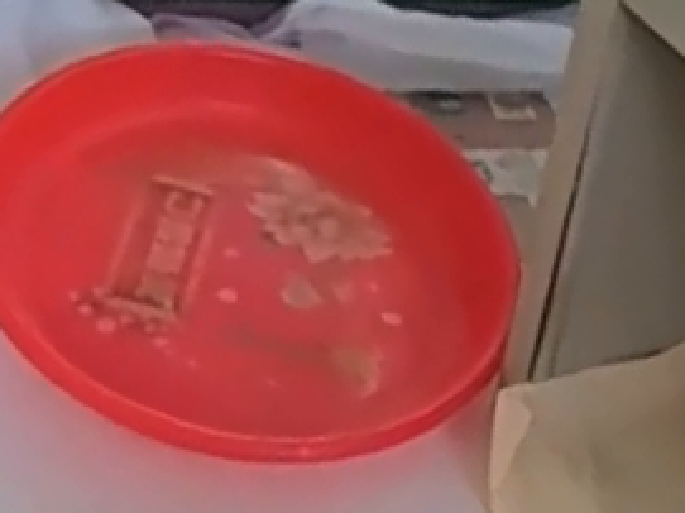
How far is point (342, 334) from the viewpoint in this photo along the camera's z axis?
63.6 centimetres

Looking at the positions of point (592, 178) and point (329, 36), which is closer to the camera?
point (592, 178)

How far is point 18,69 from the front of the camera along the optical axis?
2.276ft

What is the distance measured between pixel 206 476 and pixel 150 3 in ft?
0.960

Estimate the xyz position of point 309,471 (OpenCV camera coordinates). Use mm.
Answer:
(-13, 84, 559)

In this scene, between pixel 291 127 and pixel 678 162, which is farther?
pixel 291 127

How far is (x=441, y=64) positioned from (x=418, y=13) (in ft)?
0.105

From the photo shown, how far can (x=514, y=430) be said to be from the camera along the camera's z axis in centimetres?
56.2

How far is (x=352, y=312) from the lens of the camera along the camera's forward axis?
0.643 m

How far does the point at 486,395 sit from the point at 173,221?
168mm

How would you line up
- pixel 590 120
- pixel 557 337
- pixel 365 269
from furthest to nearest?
pixel 365 269 > pixel 557 337 > pixel 590 120

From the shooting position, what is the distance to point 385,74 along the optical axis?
0.757 meters

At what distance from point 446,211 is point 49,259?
21.4 centimetres

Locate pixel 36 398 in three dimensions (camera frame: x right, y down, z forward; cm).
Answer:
(-12.1, 5.6, 57.5)

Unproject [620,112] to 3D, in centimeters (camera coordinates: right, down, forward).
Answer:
(9.9, -5.1, 51.0)

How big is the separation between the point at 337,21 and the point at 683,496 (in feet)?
0.997

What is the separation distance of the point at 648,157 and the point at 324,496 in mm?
177

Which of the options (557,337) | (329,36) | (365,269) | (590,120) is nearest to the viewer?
(590,120)

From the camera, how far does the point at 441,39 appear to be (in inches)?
29.54

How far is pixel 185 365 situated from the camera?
60.3cm

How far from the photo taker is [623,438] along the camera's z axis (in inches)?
22.58

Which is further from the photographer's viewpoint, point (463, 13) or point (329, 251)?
point (463, 13)

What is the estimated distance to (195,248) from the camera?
0.638 m
